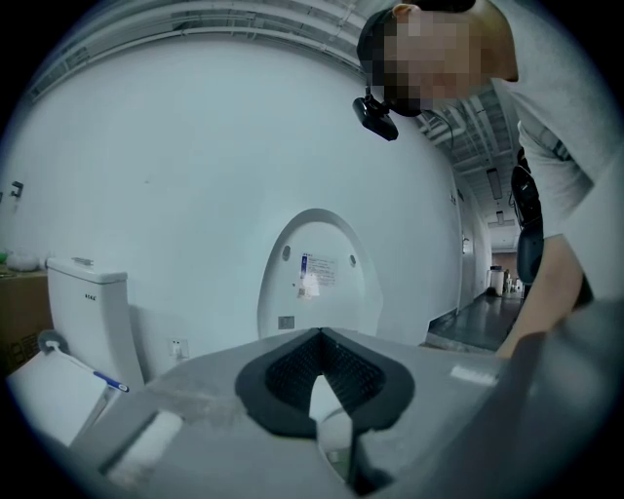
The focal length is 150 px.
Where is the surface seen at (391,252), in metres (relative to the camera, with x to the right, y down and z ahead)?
(0.419, -0.001, 0.754)

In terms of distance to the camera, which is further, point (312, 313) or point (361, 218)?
point (361, 218)

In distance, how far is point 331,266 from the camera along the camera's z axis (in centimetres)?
53.2

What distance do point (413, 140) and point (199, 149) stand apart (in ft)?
5.59

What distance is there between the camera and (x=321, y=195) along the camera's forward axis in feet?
1.96

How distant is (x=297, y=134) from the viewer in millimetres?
572

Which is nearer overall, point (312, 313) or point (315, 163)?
point (312, 313)

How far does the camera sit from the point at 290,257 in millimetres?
475

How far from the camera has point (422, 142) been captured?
1162 mm

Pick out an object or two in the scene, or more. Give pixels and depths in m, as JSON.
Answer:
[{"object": "raised lid", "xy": [312, 283], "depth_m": 0.486}]

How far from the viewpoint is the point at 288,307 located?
0.43 m

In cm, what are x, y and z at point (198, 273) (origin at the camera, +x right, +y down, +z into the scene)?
(-38.3, 6.6, 40.5)

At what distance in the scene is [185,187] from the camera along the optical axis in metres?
0.39

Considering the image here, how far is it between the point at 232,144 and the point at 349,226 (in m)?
0.58

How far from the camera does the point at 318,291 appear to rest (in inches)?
19.16

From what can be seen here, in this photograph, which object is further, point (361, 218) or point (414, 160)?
point (414, 160)

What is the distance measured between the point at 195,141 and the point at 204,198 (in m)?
0.27

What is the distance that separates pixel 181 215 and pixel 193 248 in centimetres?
12.1
